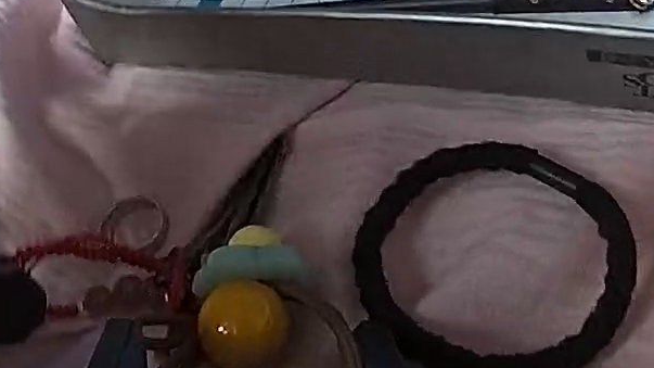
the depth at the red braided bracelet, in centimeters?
15.6

